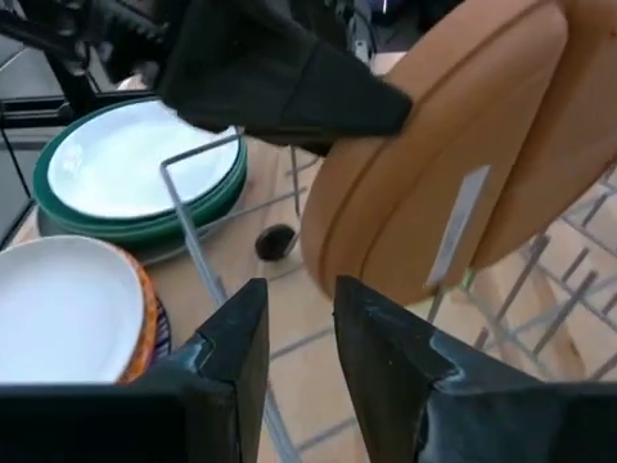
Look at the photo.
> Determine the left-right offset of the plate at (440, 169) from the fingertips.
right: 4.7 centimetres
> Please estimate how far the plate at (440, 169) lies ahead of the gripper tips along its pointing axis.
approx. 3.4 centimetres
